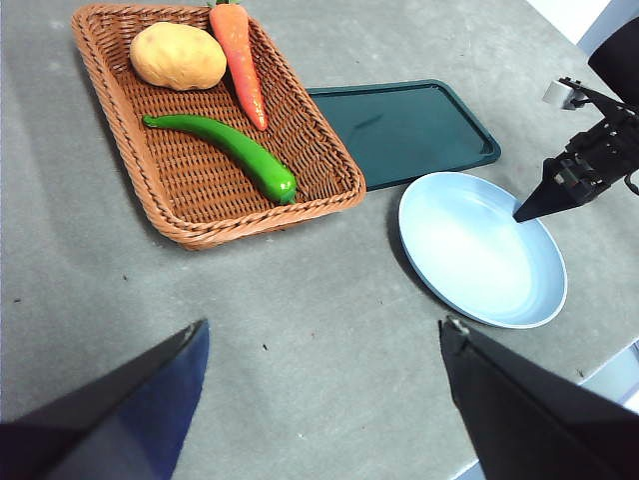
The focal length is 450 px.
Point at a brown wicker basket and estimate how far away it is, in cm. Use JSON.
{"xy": [198, 199], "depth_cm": 41.1}
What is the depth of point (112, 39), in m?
0.46
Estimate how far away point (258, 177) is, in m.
0.42
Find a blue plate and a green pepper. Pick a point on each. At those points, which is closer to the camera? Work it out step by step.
Blue plate: at (495, 267), depth ≈ 50.1 cm
Green pepper: at (270, 174), depth ≈ 41.4 cm
Comparison: 41.4 < 50.1
Closer: green pepper
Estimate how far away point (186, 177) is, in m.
0.42
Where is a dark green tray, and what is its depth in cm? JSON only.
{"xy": [409, 130], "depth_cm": 59.7}
